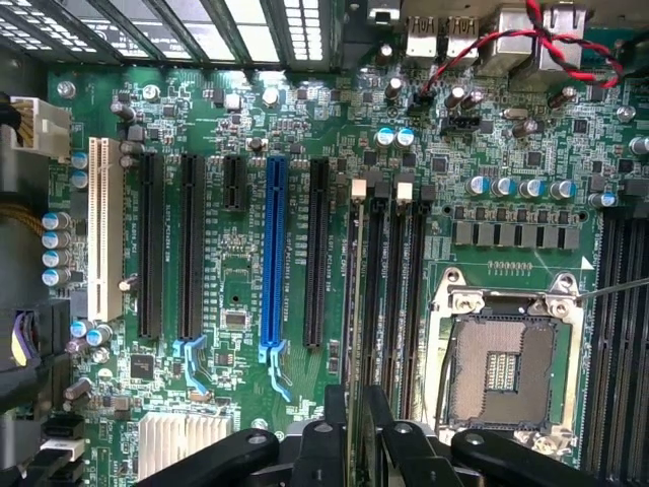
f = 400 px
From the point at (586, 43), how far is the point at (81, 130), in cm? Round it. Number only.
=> 23
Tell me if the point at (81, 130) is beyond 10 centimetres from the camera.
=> yes
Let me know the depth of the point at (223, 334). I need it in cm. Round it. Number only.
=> 20
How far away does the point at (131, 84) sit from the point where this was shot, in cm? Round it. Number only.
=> 19
